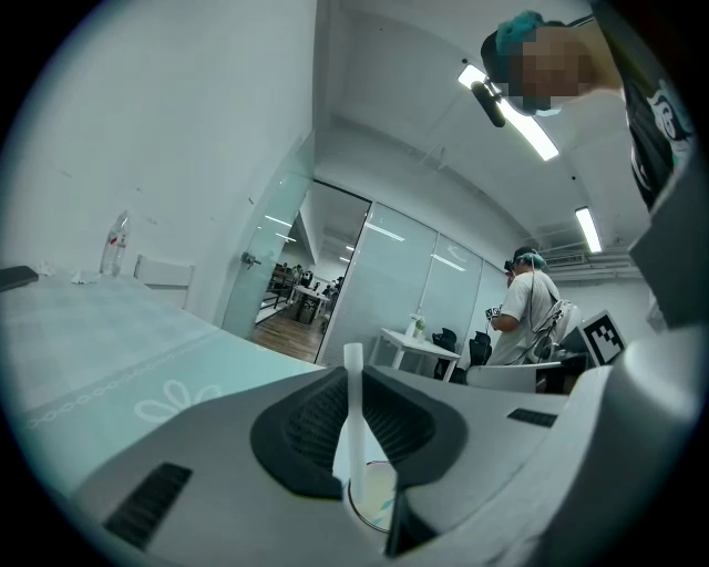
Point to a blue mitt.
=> I can't spot any blue mitt.
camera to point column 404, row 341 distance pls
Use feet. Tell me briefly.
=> 5ft.
